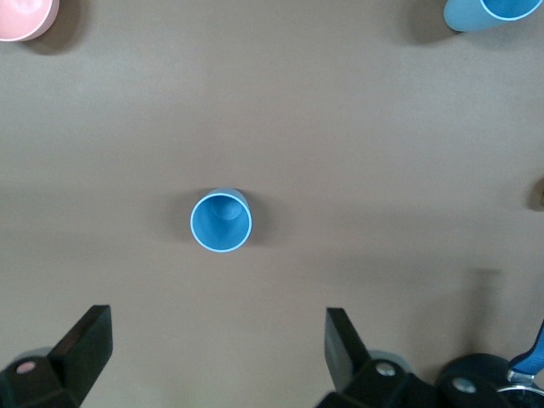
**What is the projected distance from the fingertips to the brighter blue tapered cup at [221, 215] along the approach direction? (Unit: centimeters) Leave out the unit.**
40.2

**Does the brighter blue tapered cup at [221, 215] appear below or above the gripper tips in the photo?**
Above.

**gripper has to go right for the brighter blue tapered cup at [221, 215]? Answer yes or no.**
No.

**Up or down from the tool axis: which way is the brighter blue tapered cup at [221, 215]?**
down

